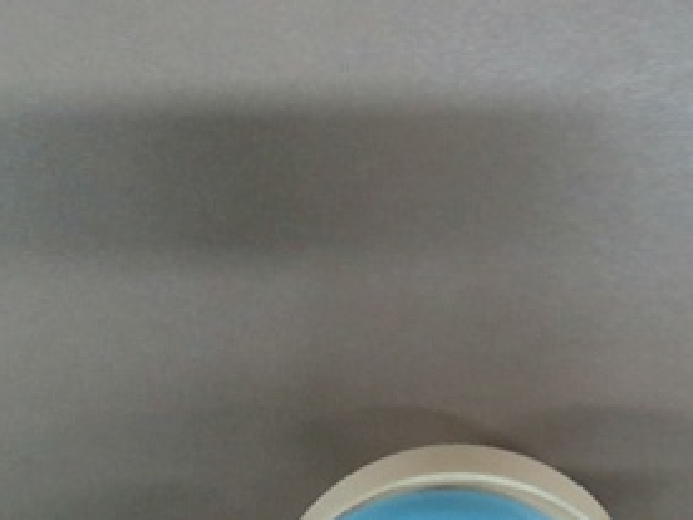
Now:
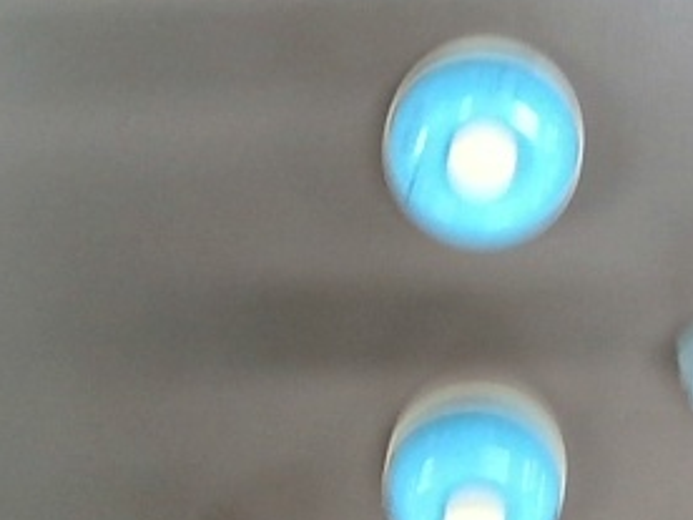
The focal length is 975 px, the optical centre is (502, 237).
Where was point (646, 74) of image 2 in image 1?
[559, 388]
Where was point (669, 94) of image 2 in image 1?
[596, 422]
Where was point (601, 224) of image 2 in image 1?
out of view
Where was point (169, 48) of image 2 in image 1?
out of view
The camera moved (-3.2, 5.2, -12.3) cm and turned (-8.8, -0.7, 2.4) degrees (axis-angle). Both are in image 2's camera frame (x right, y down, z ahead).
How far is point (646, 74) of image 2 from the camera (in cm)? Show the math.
In image 1: (559, 388)
Lens distortion: small
Without the rotation = (559, 388) rotated by (8.8, 0.7, -2.4) degrees = (573, 234)
Shift in y = 234 - 74 = 160 px
Pixels from centre = 234 - 237 = -3 px
Depth = (focal length * move down - pixels from centre * move ahead) / shift = (975 * 5.2 - (-3) * (-12.3)) / 160 = (5070 - 36.9) / 160 = 5033.1 / 160 = 31.5 cm
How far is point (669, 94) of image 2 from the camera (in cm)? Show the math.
In image 1: (596, 422)
Lens distortion: small
Without the rotation = (596, 422) rotated by (8.8, 0.7, -2.4) degrees = (611, 266)
Shift in y = 266 - 94 = 172 px
Pixels from centre = 266 - 237 = 29 px
Depth = (focal length * move down - pixels from centre * move ahead) / shift = (975 * 5.2 - 29 * (-12.3)) / 172 = (5070 - (-356.7)) / 172 = 5426.7 / 172 = 31.6 cm
